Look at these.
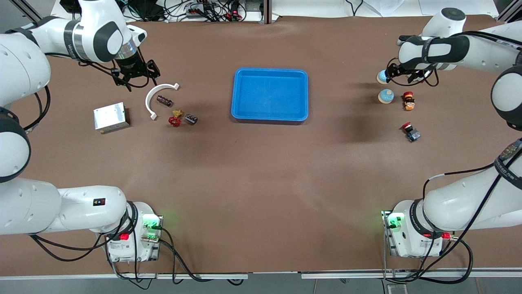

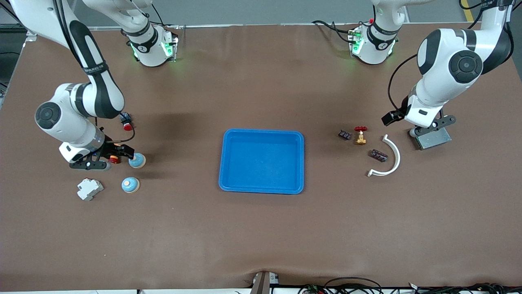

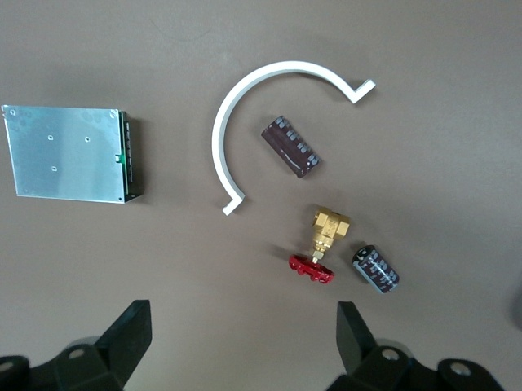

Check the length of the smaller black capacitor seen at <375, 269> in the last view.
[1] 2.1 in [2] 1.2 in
[1]
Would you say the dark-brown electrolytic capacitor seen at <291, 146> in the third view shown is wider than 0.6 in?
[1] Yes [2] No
[1]
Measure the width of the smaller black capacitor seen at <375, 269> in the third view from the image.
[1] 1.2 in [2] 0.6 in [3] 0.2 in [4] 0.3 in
[1]
